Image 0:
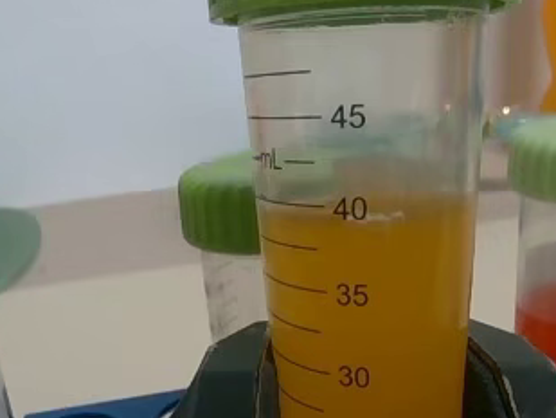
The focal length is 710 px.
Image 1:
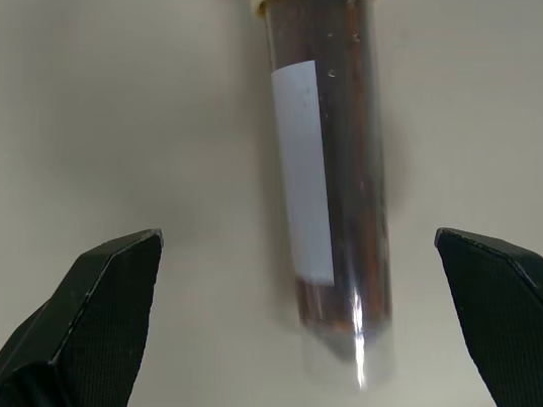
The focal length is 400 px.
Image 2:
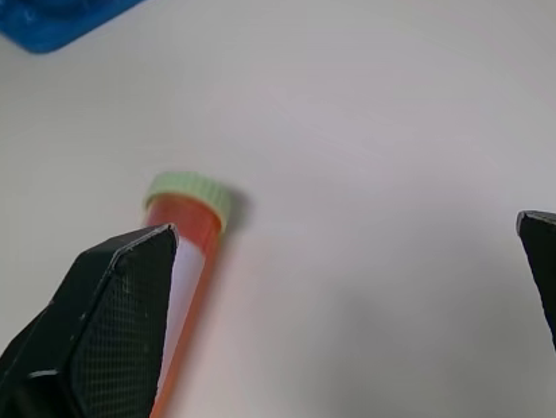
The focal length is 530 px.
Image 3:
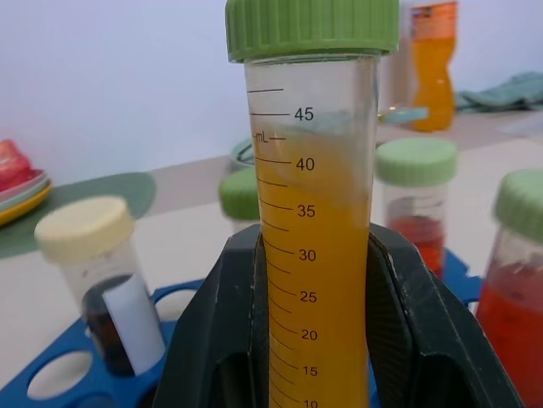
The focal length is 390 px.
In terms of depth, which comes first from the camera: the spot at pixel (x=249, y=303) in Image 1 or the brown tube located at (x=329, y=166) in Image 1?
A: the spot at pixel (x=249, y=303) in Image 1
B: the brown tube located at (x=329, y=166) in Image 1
B
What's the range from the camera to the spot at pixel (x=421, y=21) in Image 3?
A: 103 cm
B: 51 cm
B
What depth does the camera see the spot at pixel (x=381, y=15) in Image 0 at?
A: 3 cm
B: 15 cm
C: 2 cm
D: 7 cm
D
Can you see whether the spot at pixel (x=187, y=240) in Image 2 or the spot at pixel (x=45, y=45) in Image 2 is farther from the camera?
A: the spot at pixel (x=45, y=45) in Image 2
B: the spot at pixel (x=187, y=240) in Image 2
A
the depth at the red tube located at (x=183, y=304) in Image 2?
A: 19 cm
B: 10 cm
A
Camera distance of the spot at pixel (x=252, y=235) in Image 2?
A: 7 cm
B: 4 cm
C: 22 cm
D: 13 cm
C
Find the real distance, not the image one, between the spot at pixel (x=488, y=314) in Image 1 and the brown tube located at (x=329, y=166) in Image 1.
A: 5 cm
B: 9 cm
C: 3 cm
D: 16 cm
A
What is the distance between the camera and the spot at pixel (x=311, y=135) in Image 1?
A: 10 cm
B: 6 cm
A
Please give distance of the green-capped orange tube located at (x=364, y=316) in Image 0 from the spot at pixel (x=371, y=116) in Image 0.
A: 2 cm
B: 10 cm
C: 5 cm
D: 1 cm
A
